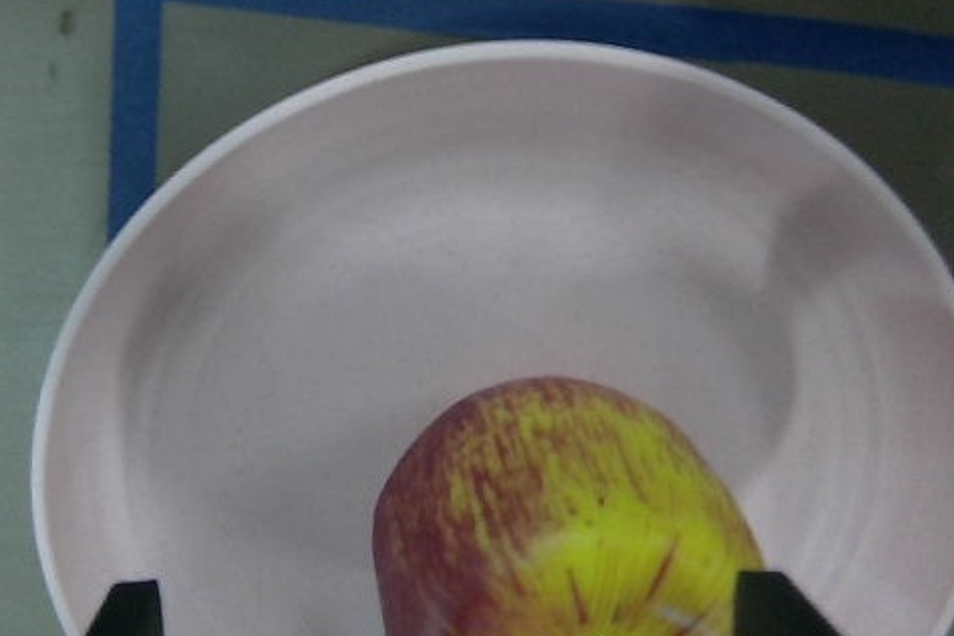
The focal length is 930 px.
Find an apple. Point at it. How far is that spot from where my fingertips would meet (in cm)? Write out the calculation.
Where the fingertips would meet: pixel (439, 599), depth ≈ 16.0 cm
Apple: pixel (576, 562), depth ≈ 14.7 cm
Forward = object depth − fingertip depth = 14.7 − 16.0 = -1.3 cm
Right of the fingertips ≈ 2.1 cm
Down from the fingertips ≈ -1.1 cm
Straight-line distance = √(forward² + right² + down²) = √((-1.3)² + 2.1² + (-1.1)²) = 2.7 cm
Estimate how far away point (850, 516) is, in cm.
21.0
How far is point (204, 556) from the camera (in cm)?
22.1
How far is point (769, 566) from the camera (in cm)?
22.0
